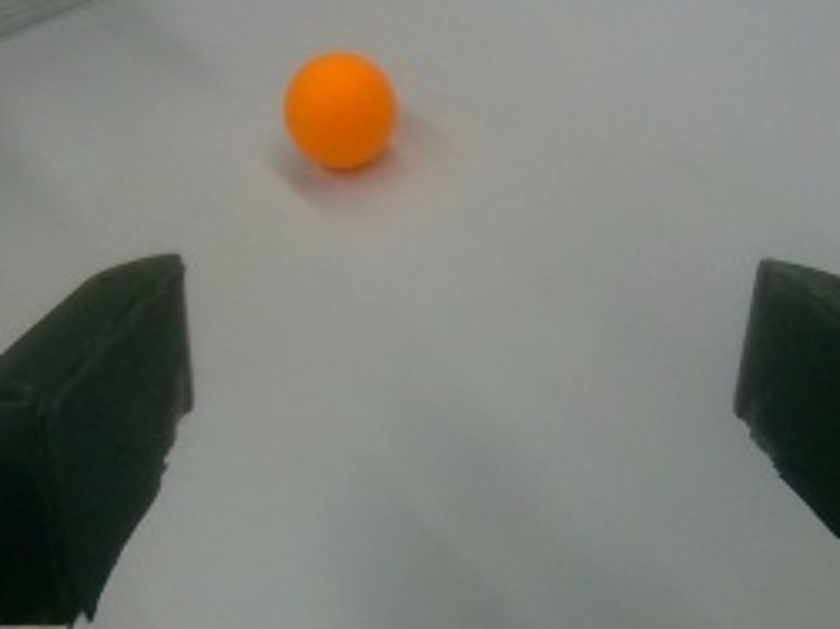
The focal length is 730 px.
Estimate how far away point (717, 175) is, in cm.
25.6
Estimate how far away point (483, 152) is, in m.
0.272
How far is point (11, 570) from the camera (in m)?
0.052
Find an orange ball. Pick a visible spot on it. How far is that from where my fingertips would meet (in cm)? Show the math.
Where the fingertips would meet: at (454, 300), depth ≈ 11.2 cm
Orange ball: at (343, 102), depth ≈ 24.5 cm
Ahead = object depth - fingertip depth = 24.5 - 11.2 = 13.3 cm
Right of the fingertips ≈ -2.7 cm
Down from the fingertips ≈ -5.7 cm
Straight-line distance = √(ahead² + right² + down²) = √(13.3² + (-2.7)² + (-5.7)²) = 14.7 cm
